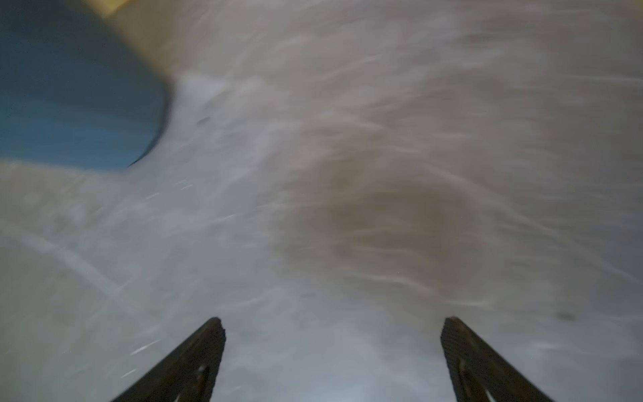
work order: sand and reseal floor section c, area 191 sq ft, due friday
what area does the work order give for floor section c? the work order gives an area of 191 sq ft.
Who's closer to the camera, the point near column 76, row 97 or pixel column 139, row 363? The point near column 76, row 97
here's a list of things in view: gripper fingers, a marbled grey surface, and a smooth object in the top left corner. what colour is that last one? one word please blue
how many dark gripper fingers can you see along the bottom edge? there are two dark gripper fingers.
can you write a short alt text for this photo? a blurry wrist-camera view of a mottled grey surface, with part of a smooth object in the top left corner and the gripper's tips at the bottom.
